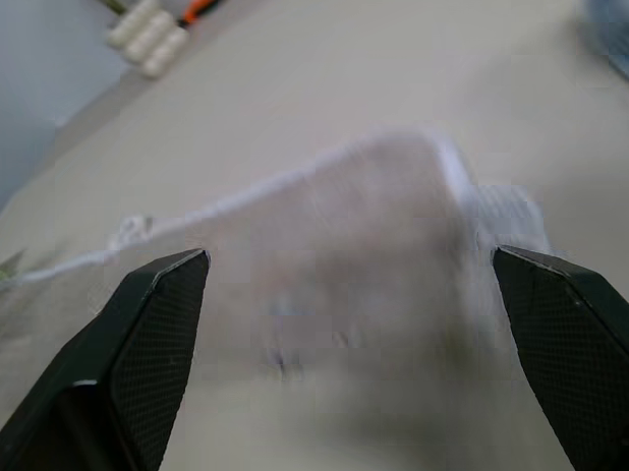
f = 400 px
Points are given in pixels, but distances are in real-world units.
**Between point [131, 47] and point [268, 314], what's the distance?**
Around 20.8 inches, point to point.

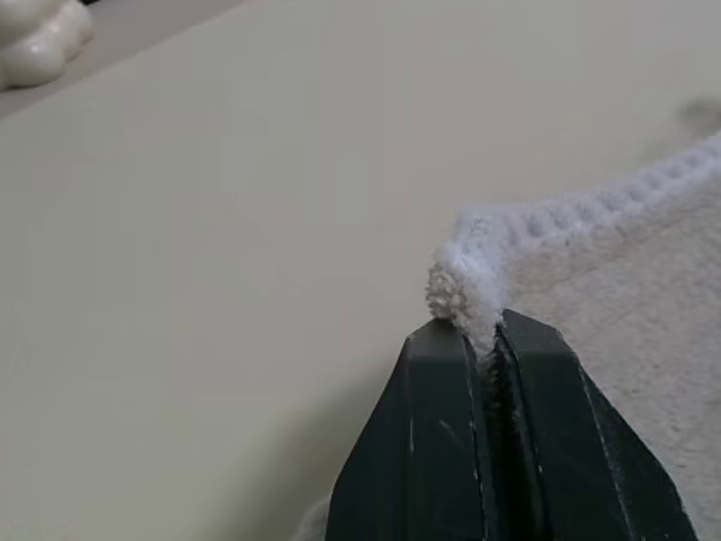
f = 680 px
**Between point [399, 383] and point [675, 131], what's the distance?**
Around 6.1 inches, point to point.

